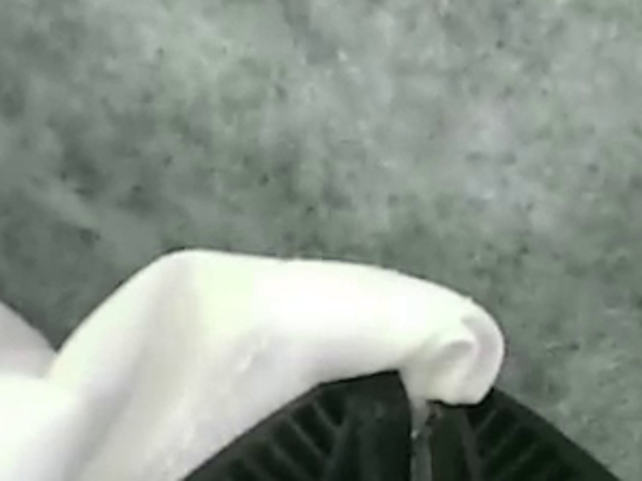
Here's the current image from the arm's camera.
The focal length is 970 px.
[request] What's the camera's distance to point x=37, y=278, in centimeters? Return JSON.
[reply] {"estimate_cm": 12.3}
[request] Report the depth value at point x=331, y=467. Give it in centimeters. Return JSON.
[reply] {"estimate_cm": 10.7}
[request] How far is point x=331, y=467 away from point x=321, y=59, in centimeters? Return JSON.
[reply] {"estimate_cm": 4.7}
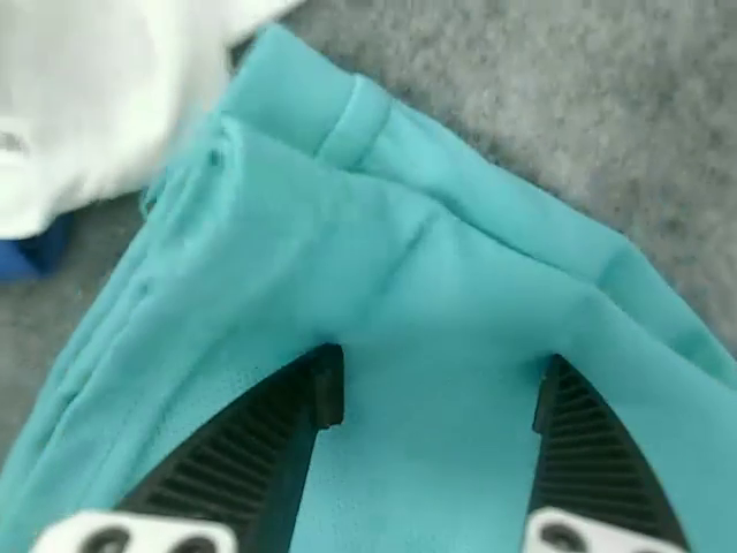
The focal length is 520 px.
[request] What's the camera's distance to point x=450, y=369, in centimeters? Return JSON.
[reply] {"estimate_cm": 12.7}
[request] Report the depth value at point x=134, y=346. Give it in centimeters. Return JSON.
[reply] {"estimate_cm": 11.0}
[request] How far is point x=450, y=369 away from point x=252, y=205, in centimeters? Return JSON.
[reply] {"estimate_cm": 6.1}
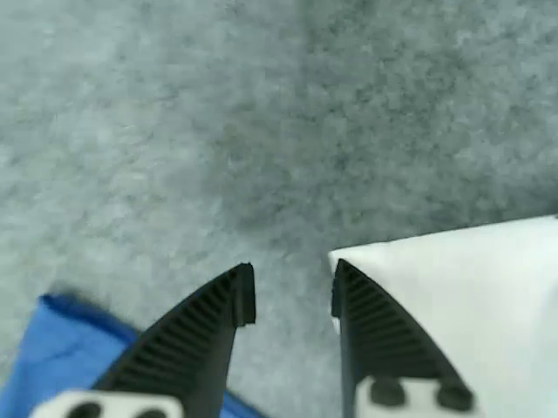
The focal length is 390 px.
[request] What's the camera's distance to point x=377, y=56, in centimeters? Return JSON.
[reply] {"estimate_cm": 12.6}
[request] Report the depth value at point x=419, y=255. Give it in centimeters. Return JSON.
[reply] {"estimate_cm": 12.5}
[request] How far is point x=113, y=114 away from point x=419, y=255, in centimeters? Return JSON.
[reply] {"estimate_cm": 11.5}
